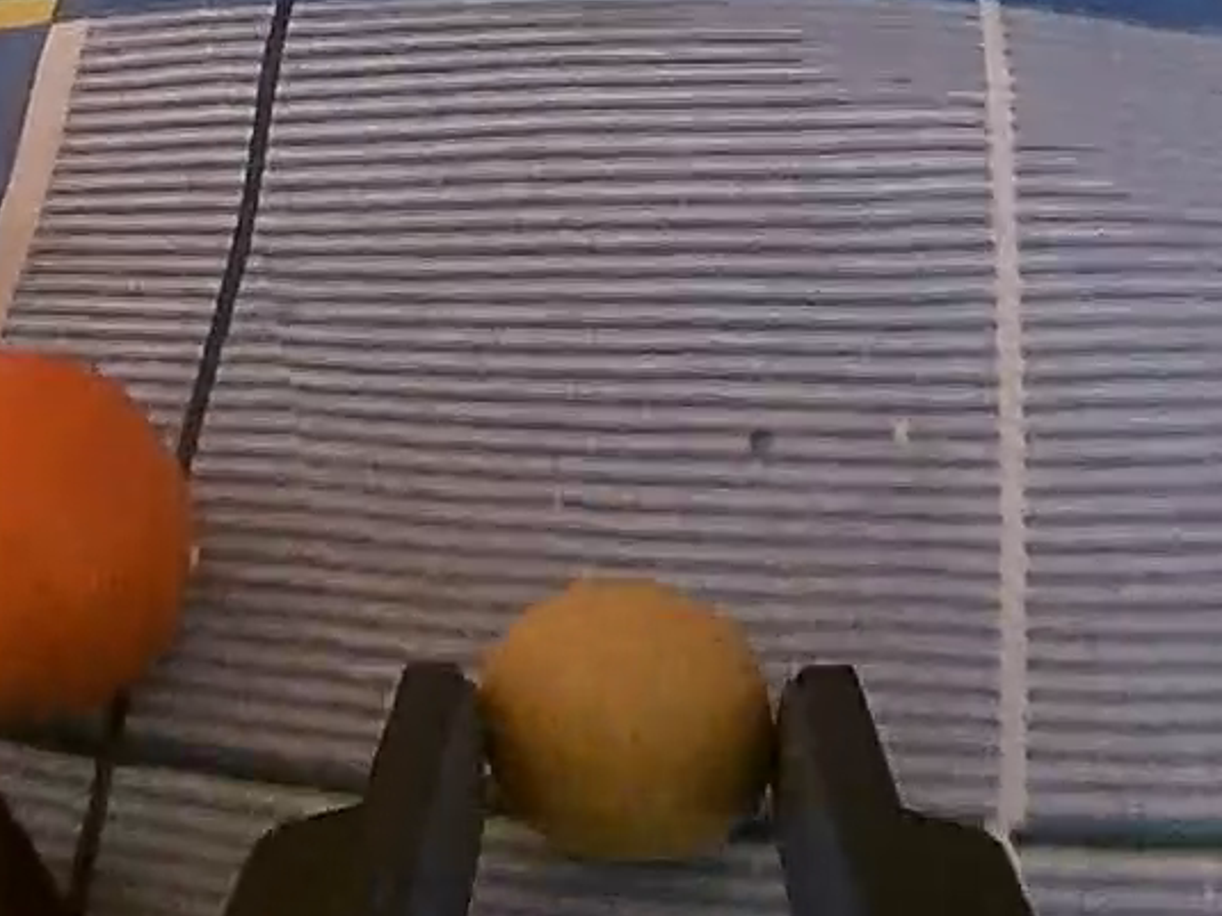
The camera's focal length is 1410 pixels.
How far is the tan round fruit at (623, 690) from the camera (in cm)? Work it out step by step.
Real size ≈ 2.4 cm
Endpoints: (617, 579), (633, 860)
Size in the image = √((633 − 617)² + (860 − 579)²) = 281 px
Depth = focal length × real size / size in the image = 1410 × 2.4 / 281 = 12.0 cm
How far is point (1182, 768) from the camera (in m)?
0.122
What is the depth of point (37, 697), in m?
0.125
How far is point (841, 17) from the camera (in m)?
0.175
